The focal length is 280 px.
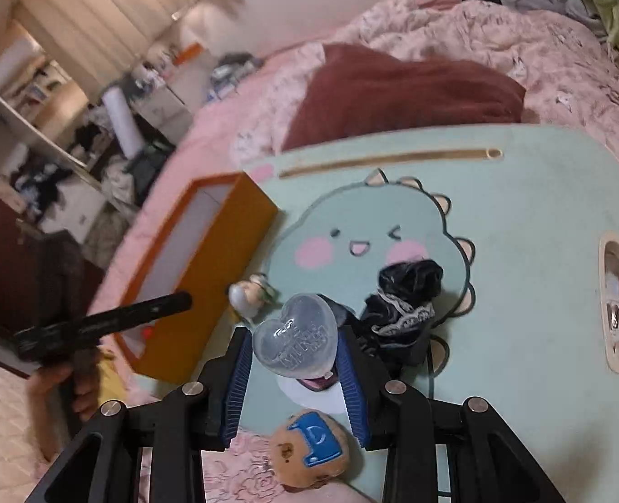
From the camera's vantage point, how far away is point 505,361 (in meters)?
0.142

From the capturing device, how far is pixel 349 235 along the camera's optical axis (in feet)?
0.866

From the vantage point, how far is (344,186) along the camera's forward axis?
303 mm

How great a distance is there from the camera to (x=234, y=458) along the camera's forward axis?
168 millimetres

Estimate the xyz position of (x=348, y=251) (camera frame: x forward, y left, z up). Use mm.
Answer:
(255, -36, 0)

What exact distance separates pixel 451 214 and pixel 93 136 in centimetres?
224.8

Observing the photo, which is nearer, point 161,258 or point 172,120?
point 161,258

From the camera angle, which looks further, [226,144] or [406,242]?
[226,144]

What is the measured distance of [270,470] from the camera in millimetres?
152

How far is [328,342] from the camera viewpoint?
0.397 feet

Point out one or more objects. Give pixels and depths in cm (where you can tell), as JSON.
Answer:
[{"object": "black lace cloth", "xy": [407, 298]}, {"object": "green dinosaur board", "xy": [520, 317], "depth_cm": 15.0}, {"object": "cookie plush", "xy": [311, 449], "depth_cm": 14.1}, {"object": "clear heart-shaped case", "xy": [295, 340]}, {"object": "orange box", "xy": [211, 266], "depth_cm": 27.6}]

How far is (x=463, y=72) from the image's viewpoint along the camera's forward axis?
28.4cm

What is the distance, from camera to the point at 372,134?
0.326 metres

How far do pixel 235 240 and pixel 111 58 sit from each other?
2.056m

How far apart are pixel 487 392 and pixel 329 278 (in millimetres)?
164

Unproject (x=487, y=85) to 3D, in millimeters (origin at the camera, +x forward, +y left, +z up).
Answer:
(272, -245, 226)

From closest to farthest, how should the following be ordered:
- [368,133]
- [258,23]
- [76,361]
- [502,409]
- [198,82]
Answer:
[502,409]
[76,361]
[368,133]
[258,23]
[198,82]

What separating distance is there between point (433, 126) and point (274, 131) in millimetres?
444
